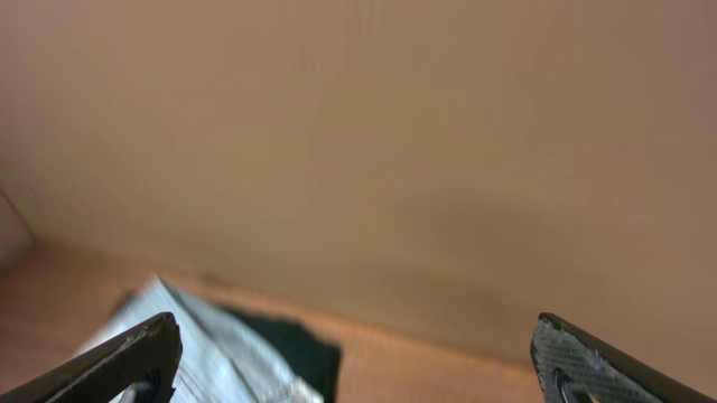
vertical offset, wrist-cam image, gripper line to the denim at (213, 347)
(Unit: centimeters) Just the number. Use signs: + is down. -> +22.6
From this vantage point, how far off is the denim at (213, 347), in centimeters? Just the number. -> 37.2
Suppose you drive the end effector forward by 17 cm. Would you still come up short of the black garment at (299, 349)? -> Yep
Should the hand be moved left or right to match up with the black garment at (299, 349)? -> left
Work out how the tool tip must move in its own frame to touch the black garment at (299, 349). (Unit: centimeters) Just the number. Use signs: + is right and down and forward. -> [-6.5, +24.9, +21.5]
